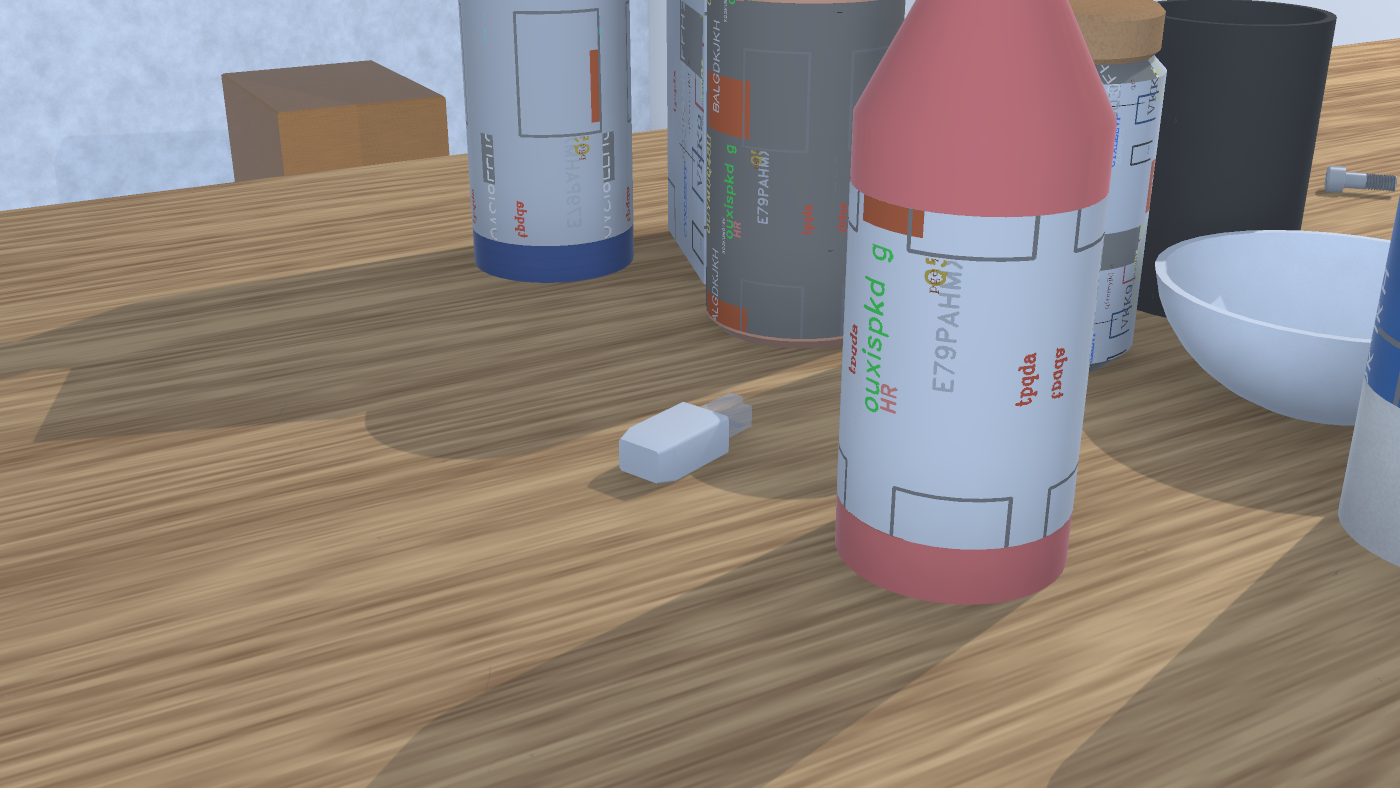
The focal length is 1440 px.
Straight-line distance, the spot at (65,473) to the plug located at (682,438): 175 mm.
As for the bolt located at (1356,180) and the spot at (65,473), the farther away is the bolt located at (1356,180).
The spot at (358,130) is at a depth of 2676 mm.
The depth at the spot at (527,186) is 549 mm.
The distance from the camera to the plug located at (682,438) is 402 mm.
Along the camera's viewing axis, the spot at (1313,193) is 688 mm out.
